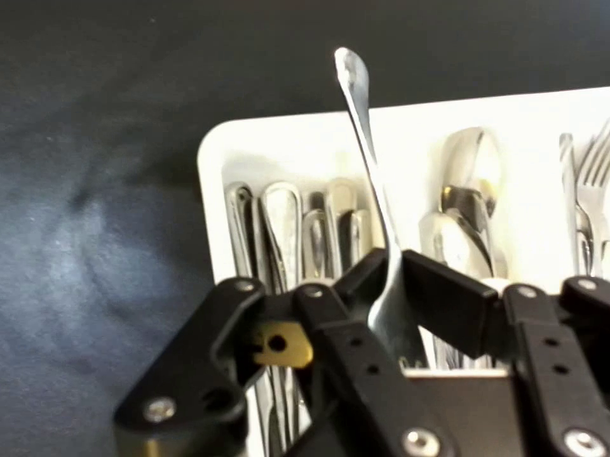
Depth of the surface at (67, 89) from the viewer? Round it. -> About 23 centimeters
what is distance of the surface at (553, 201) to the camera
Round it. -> About 26 centimeters
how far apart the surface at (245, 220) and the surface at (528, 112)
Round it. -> About 17 centimeters
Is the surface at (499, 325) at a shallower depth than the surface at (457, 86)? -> Yes
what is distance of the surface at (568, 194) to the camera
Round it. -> About 30 centimeters
